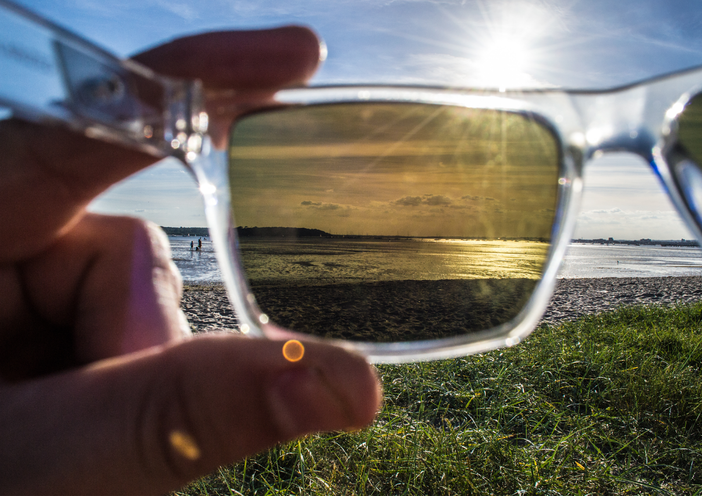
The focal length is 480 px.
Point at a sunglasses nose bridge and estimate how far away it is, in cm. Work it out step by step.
Pixel: (616, 123)
Opposite edges: (578, 102), (656, 142)
Size in pixels = √((656 - 578)² + (142 - 102)²) = 88 px
True size ≈ 1.5 cm
Depth = focal length × true size / size in pixels = 480 × 1.5 / 88 = 8.2 cm
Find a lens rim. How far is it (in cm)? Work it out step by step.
Pixel: (436, 345)
Opposite edges: (231, 278), (579, 196)
Size in pixels = √((579 - 231)² + (278 - 196)²) = 358 px
True size ≈ 5.8 cm
Depth = focal length × true size / size in pixels = 480 × 5.8 / 358 = 7.8 cm
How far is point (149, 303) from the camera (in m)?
0.07
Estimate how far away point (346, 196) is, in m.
0.08
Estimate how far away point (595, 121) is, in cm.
8.0
